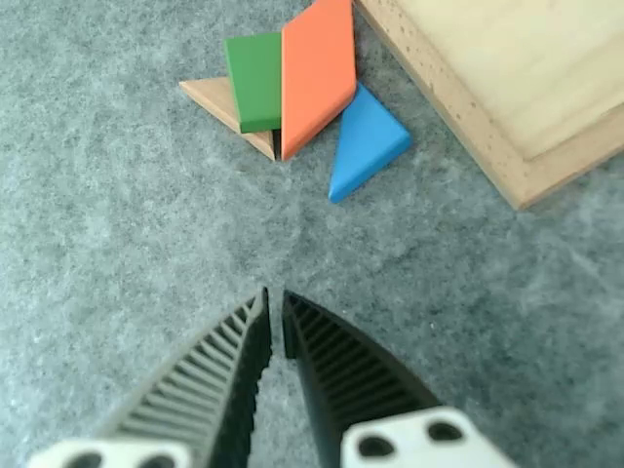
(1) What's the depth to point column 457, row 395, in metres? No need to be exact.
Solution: Approximately 0.13 metres
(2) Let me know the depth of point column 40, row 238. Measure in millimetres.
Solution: Approximately 166 millimetres
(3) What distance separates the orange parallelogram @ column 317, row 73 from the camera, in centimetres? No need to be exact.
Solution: Approximately 15 centimetres
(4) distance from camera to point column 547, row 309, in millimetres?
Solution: Approximately 128 millimetres
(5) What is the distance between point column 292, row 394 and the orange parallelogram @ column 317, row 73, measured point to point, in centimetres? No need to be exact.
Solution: Approximately 10 centimetres
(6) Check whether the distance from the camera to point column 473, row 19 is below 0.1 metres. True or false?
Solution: False
